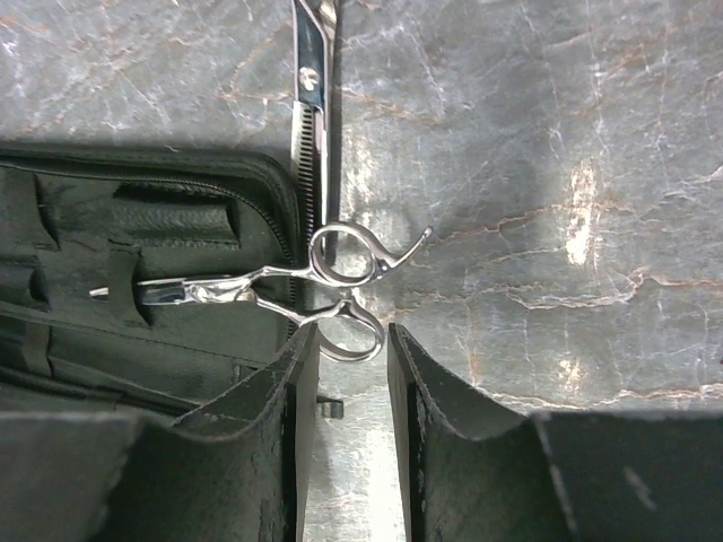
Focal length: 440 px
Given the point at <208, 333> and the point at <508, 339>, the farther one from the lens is the point at <208, 333>.
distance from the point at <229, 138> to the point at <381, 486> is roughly 16.3 cm
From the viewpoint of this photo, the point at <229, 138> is 17.1 cm away.
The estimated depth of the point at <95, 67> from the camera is 18.1 cm.
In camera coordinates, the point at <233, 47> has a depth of 15.9 cm.
